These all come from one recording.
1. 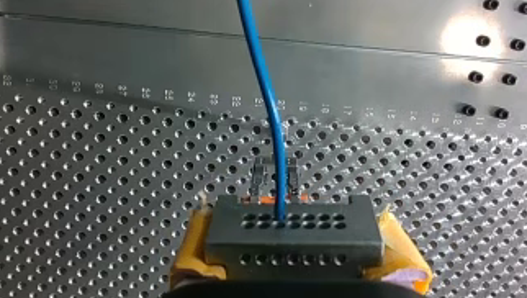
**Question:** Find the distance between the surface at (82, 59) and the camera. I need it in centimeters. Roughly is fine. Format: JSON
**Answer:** {"value_cm": 43}

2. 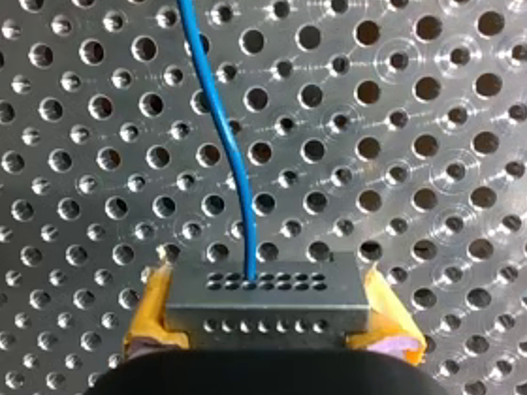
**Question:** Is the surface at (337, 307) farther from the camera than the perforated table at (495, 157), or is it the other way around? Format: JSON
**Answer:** {"value": "perforated table at (495, 157)"}

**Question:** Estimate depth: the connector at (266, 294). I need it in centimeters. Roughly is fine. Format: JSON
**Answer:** {"value_cm": 12}

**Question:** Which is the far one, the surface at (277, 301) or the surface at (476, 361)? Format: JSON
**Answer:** {"value": "surface at (476, 361)"}

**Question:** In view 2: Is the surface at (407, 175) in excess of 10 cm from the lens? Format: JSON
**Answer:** {"value": true}

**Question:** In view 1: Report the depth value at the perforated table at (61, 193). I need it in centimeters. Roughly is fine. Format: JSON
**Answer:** {"value_cm": 47}

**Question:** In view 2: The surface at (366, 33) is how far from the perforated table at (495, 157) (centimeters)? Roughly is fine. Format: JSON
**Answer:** {"value_cm": 6}

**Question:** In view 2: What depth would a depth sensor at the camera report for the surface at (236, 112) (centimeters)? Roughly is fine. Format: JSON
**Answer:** {"value_cm": 21}

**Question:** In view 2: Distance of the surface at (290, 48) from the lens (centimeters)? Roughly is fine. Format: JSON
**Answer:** {"value_cm": 20}

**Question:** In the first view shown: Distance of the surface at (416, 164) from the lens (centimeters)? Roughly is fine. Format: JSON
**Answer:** {"value_cm": 45}

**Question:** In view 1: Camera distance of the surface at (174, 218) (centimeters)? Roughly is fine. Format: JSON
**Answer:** {"value_cm": 47}

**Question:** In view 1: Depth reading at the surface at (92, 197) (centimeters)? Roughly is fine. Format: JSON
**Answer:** {"value_cm": 47}

